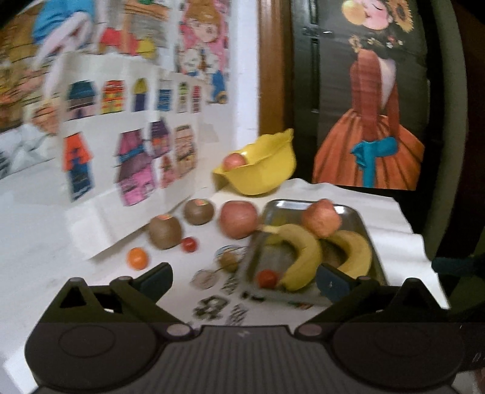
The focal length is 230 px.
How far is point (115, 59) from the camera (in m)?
0.218
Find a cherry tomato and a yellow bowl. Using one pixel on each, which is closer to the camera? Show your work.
Cherry tomato: pixel (266, 278), depth ≈ 26.3 cm
Yellow bowl: pixel (270, 158), depth ≈ 46.4 cm
Compare the depths: 26.3 < 46.4
Closer: cherry tomato
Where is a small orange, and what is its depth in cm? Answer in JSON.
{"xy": [137, 257], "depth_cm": 28.4}
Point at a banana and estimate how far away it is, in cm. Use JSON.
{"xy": [356, 246], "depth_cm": 30.0}
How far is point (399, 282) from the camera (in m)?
0.258
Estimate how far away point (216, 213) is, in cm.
46.8
